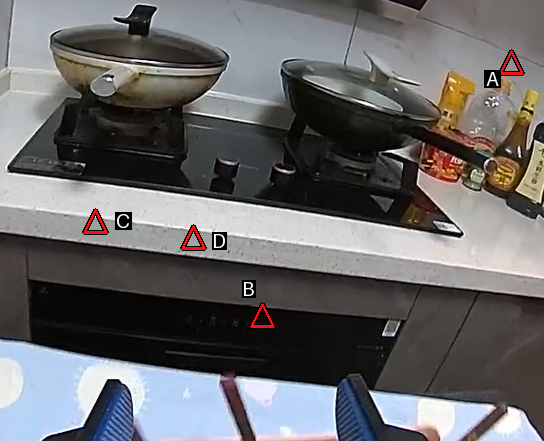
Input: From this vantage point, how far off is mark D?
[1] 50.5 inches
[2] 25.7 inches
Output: 2
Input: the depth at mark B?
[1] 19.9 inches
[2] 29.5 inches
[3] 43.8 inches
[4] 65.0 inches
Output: 2
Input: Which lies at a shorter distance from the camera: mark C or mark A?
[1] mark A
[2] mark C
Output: 2
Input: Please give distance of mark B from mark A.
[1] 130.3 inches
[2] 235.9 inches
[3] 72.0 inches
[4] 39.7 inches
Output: 4
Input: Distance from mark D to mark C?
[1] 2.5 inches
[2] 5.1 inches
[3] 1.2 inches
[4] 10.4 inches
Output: 2
